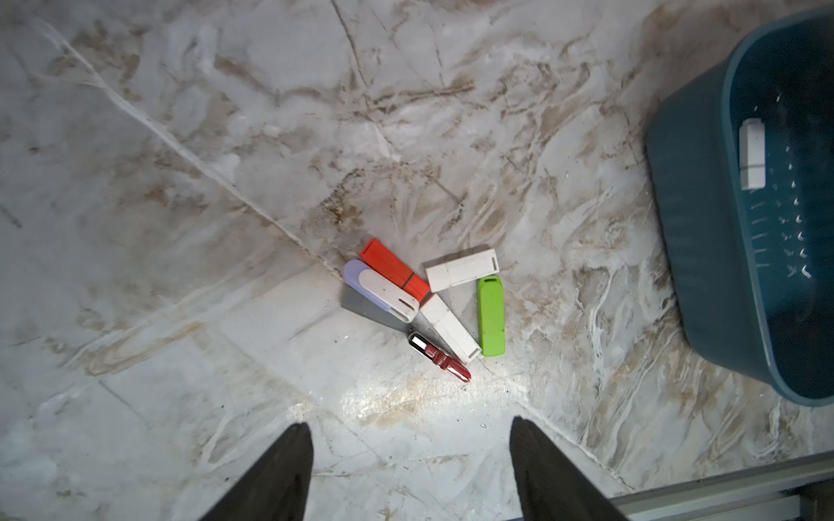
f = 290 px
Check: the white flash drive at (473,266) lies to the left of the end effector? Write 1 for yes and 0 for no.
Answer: 0
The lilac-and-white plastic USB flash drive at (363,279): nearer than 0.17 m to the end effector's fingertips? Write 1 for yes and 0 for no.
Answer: 1
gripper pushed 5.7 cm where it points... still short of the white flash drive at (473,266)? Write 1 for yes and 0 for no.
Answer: 1
